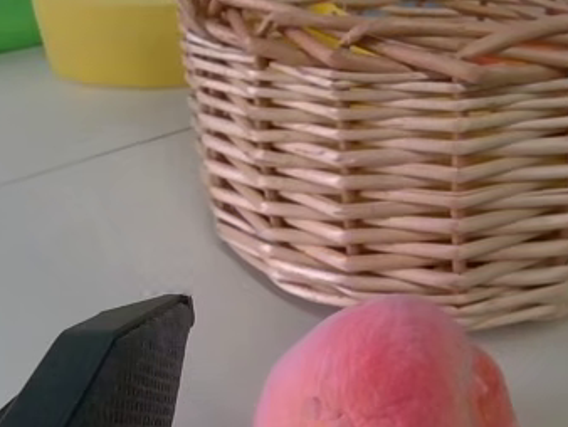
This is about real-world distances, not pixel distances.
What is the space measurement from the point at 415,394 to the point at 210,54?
0.137 metres

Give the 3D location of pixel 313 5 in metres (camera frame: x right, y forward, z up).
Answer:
(0.015, 0.333, 0.101)

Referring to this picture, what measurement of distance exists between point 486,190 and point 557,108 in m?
0.031

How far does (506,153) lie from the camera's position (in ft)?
0.625

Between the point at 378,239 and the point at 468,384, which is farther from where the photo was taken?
the point at 378,239

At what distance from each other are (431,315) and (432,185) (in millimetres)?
63

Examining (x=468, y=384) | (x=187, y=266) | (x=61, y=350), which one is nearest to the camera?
(x=61, y=350)

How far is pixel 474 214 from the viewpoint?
20.1 cm

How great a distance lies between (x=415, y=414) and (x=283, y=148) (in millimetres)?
110

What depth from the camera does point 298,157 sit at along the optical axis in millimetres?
215

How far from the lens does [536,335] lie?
0.706 feet

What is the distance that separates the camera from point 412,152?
0.195 m

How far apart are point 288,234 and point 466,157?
7.1 centimetres

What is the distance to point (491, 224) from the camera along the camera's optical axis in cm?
20.1

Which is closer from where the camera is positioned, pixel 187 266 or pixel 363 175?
pixel 363 175

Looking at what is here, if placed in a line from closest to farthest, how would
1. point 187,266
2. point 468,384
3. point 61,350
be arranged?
point 61,350, point 468,384, point 187,266

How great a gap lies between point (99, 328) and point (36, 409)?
0.048 feet

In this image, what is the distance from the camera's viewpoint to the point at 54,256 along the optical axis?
27.2cm

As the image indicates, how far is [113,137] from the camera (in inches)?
14.03

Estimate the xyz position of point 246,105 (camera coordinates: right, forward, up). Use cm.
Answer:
(-1.2, 21.9, 3.4)

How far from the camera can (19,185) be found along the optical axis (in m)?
0.321

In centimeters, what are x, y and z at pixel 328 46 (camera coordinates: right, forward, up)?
(1.3, 19.2, 4.7)

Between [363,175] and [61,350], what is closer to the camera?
[61,350]
